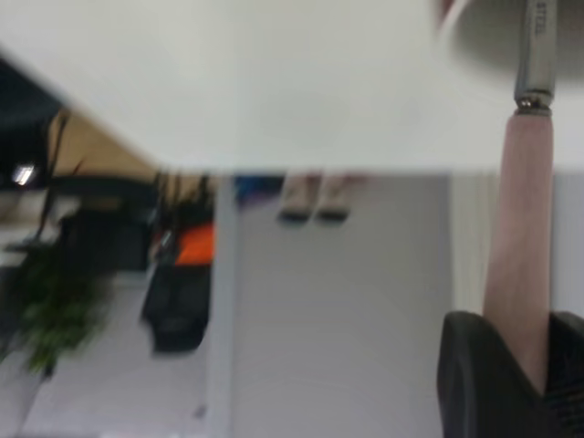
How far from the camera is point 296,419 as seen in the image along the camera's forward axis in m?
1.59

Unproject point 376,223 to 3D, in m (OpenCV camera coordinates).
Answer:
(0.226, -0.008, 1.612)

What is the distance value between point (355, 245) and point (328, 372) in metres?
0.37

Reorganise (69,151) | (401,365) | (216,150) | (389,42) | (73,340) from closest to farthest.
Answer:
(389,42) < (216,150) < (401,365) < (69,151) < (73,340)

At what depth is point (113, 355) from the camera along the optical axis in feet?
11.19

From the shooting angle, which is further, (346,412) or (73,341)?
(73,341)

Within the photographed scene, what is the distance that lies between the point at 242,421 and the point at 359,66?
142.6cm

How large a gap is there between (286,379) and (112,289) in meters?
2.17

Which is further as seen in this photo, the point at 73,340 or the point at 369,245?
the point at 73,340

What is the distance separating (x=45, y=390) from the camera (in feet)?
11.40

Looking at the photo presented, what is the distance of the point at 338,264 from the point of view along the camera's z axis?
1.62 metres

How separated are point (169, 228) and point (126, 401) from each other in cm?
119.0

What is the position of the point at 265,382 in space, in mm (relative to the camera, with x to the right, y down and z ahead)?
(-95, 455, 1619)

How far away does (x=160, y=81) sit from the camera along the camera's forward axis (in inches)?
15.94

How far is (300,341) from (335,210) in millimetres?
395

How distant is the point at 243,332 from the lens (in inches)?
64.79

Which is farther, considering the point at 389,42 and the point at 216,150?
the point at 216,150

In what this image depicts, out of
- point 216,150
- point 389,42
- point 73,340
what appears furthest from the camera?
point 73,340

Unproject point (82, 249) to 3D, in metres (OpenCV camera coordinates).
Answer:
(-1.090, 0.121, 2.849)

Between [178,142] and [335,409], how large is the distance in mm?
1205

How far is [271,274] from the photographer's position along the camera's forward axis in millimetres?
1649

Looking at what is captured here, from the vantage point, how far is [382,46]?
1.133ft

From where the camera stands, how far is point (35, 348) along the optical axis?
10.741 ft
